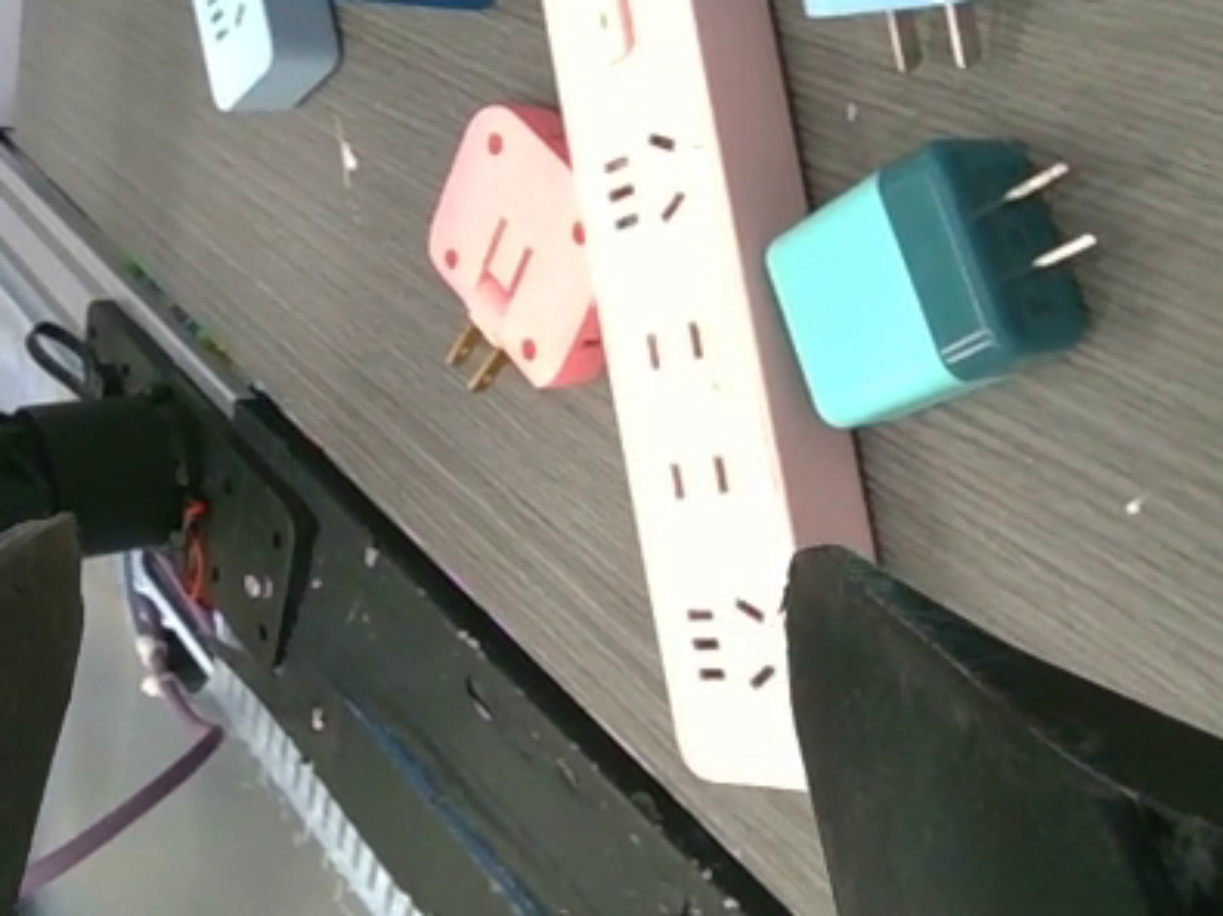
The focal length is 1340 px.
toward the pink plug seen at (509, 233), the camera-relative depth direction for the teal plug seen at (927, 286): farther
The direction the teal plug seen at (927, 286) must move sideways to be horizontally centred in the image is left.
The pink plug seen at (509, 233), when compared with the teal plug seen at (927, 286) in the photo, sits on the left.
